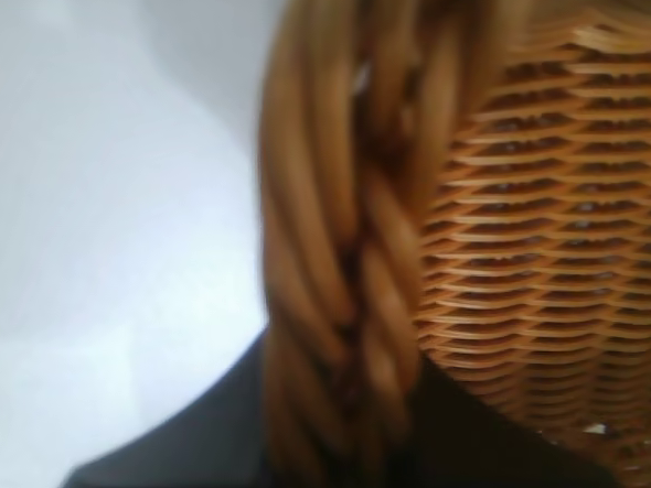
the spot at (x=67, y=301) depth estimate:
0.158 metres.
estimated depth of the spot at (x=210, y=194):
0.150 metres.
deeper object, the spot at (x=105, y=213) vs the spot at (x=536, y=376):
The spot at (x=536, y=376).
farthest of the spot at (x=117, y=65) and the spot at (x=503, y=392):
The spot at (x=503, y=392).
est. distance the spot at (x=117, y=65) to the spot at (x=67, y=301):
0.067 metres.
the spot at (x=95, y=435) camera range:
0.183 metres.
